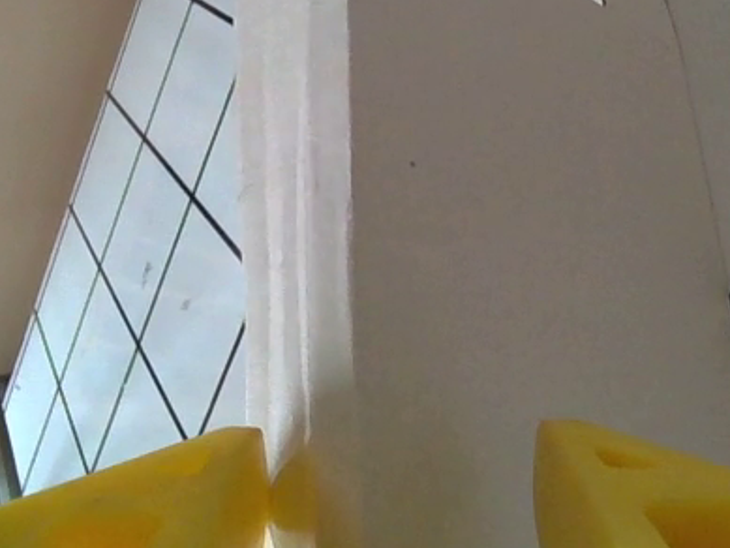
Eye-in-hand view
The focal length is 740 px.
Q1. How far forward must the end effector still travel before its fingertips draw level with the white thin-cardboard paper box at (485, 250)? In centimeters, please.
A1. About 3.1 cm

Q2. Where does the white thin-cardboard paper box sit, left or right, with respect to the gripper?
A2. Right

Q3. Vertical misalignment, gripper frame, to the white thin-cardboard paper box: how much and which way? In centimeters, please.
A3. 1.2 cm up

